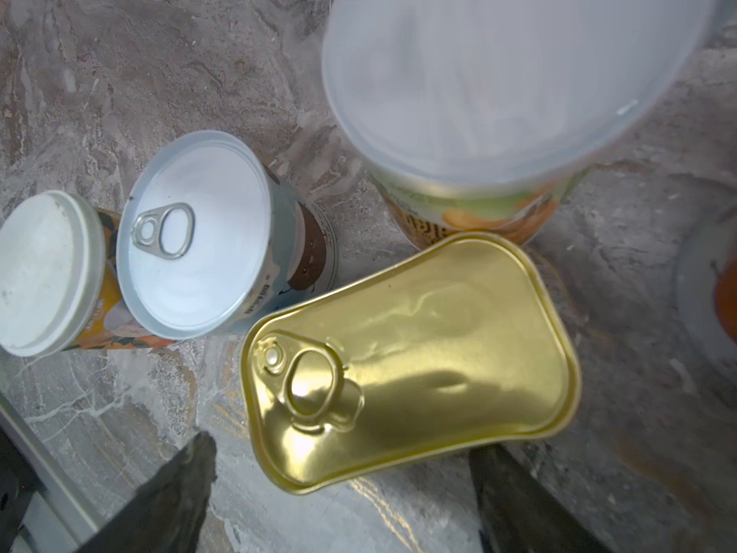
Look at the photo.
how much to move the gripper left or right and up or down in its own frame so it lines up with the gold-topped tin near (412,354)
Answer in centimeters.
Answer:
To line the gripper up with the gold-topped tin near (412,354) in its own frame, it should move 2.1 cm to the right and 2.9 cm up.
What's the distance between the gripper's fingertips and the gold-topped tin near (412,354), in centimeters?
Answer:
The distance from the fingertips to the gold-topped tin near (412,354) is 3.7 cm.
